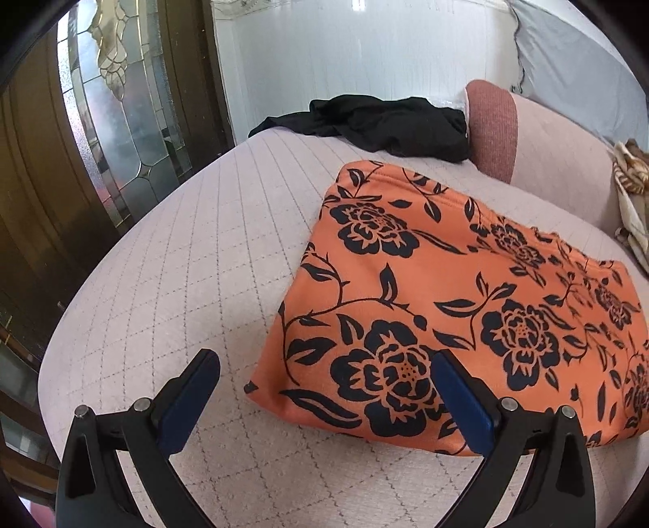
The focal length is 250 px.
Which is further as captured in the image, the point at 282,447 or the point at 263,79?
the point at 263,79

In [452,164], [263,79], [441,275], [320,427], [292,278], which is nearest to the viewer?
[320,427]

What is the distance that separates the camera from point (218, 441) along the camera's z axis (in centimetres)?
12.1

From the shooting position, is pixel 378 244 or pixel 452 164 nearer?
pixel 378 244

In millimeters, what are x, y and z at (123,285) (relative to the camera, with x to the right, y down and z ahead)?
(-226, 10, 213)

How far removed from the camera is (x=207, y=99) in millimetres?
687

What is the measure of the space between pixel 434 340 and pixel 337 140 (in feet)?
1.418

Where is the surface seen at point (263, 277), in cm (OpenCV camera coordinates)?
(-5.2, 0.1, 21.6)

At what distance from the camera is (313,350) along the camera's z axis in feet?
0.465

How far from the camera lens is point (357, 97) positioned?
40.4 cm

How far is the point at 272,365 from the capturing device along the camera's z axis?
0.135 m

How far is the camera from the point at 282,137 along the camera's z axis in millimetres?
470

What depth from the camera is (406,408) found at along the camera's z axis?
0.117 m

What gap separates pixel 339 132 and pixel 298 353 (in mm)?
451

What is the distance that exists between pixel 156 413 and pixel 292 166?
15.12 inches

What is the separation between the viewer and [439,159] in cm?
39.4

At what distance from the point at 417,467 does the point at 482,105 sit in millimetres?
615
